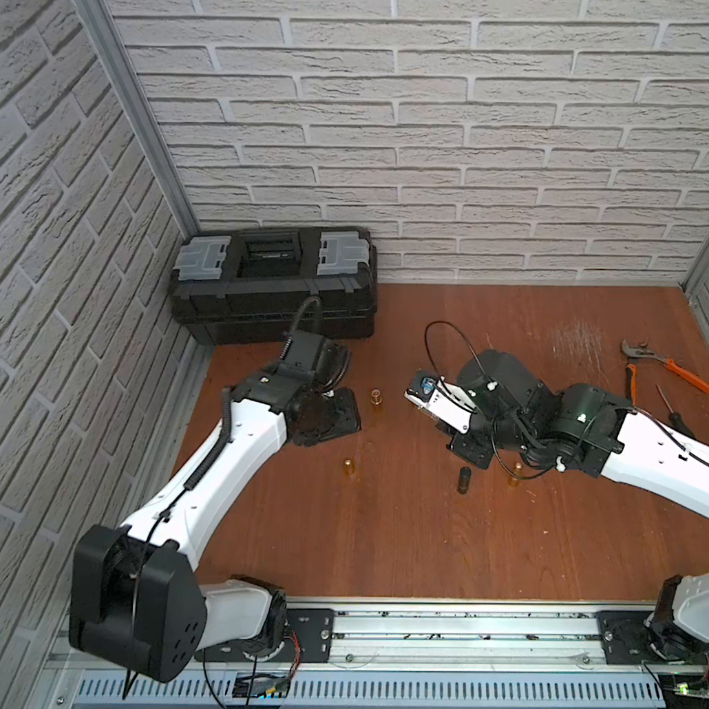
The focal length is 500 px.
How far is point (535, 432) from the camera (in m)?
0.518
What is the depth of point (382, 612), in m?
0.788
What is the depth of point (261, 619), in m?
0.634
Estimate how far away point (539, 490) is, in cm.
90.6
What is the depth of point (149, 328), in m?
0.987
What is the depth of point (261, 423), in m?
0.535
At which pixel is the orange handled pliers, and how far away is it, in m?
(640, 352), 1.087 m
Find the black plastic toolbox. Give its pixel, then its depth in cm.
(246, 283), 99.0 cm
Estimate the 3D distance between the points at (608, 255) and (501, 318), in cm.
31.1
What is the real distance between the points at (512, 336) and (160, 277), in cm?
75.9
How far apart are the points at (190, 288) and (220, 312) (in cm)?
7.2
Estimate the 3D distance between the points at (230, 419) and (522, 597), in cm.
56.3
